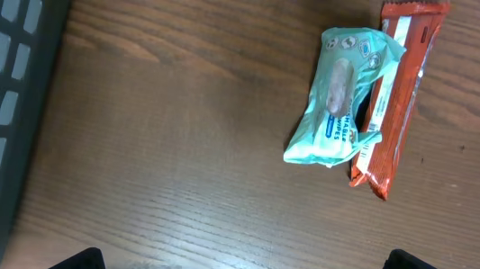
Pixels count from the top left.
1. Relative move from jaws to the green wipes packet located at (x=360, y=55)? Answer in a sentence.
You'd move 92 mm right, 48 mm up and 166 mm forward.
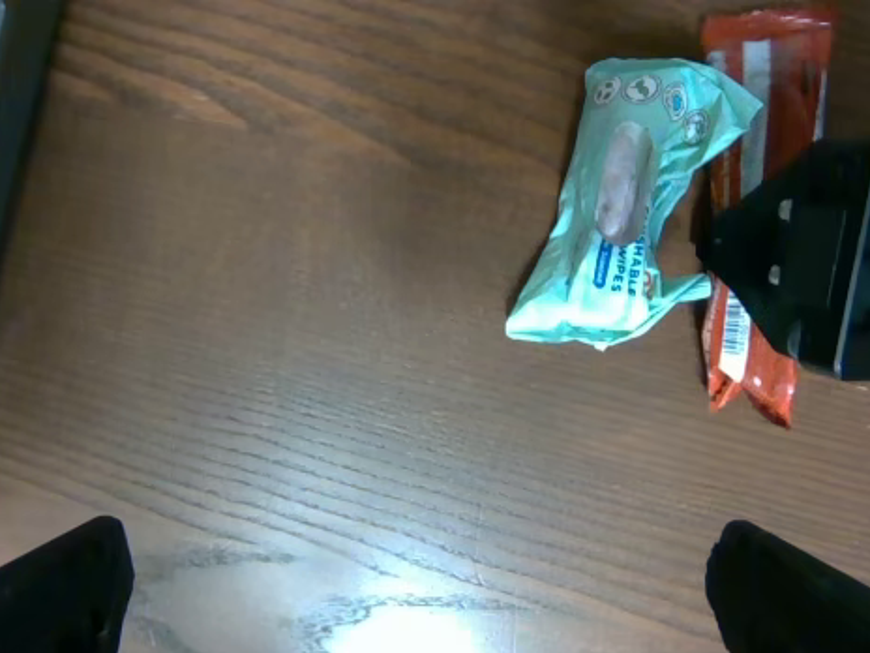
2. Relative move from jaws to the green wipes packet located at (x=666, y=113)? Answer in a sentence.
You'd move 93 mm right, 49 mm up and 166 mm forward.
